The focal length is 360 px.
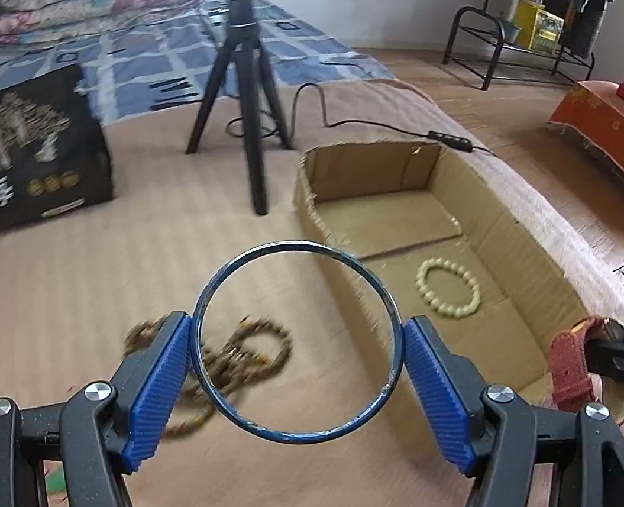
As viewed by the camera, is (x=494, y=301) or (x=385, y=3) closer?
(x=494, y=301)

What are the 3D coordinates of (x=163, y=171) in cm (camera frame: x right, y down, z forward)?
(-16.4, -8.9, 37.2)

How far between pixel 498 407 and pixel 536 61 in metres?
3.13

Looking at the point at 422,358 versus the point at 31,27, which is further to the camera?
the point at 31,27

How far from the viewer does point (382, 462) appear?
0.692 ft

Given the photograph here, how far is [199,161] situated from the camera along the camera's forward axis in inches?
15.37

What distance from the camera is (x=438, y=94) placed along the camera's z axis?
4.682 ft

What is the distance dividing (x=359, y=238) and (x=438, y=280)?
81 mm

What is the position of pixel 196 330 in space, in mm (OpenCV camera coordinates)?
(-38, 26, 114)

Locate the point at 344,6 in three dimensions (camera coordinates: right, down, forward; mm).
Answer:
(176, -1212, 1497)

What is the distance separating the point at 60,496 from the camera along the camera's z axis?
156 millimetres

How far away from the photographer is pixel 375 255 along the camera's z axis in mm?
319

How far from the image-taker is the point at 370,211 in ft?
1.17

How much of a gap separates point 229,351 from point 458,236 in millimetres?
247

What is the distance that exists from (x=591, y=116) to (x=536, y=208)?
4.309 ft

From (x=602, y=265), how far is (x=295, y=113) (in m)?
0.47

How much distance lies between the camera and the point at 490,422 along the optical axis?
72mm

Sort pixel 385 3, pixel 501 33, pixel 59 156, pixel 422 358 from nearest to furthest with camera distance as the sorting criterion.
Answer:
1. pixel 422 358
2. pixel 59 156
3. pixel 501 33
4. pixel 385 3

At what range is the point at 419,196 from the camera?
382mm

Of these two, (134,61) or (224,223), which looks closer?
(224,223)

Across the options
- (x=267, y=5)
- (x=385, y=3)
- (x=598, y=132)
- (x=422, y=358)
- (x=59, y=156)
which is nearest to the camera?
(x=422, y=358)

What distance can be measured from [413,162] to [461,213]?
0.07 meters

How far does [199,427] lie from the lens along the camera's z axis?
212 millimetres
